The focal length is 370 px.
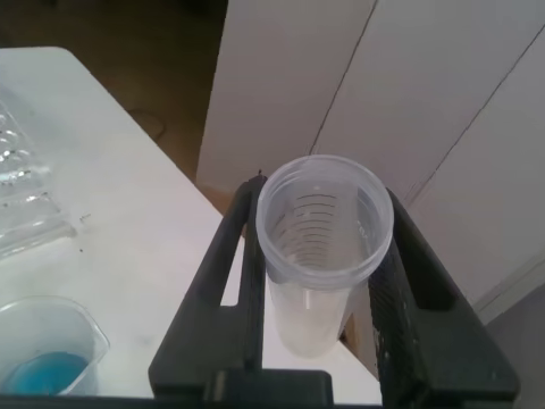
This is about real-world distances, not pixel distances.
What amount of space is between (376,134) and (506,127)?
377 millimetres

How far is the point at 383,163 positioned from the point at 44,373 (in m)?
1.008

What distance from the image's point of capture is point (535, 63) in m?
0.747

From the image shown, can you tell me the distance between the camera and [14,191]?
1.196 feet

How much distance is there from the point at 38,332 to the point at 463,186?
89.4 cm

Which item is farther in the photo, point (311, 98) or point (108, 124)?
point (311, 98)

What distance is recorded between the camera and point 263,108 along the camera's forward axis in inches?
49.72

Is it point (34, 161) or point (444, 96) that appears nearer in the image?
point (34, 161)

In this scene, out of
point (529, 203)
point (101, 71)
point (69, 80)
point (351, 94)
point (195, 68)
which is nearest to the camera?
point (69, 80)

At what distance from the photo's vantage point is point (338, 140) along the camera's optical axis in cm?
121.3

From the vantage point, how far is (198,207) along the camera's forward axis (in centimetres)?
50.2

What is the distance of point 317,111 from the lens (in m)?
1.216

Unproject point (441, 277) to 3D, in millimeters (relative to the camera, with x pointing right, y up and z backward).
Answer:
(39, -17, -85)

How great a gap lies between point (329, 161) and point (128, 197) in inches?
16.87

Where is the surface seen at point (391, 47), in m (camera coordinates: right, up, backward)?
(0.320, 0.423, -0.985)

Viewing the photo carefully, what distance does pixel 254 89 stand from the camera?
1228 mm

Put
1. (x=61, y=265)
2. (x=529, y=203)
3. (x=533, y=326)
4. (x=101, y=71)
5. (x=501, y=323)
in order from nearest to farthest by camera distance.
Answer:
(x=61, y=265), (x=529, y=203), (x=533, y=326), (x=501, y=323), (x=101, y=71)

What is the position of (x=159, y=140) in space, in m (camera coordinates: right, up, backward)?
(-0.542, 0.308, -1.789)

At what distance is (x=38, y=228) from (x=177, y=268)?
0.151 m

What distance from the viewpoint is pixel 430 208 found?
0.996 m

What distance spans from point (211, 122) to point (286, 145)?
28.8 cm

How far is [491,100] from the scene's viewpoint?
0.854m

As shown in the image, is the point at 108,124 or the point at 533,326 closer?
the point at 108,124
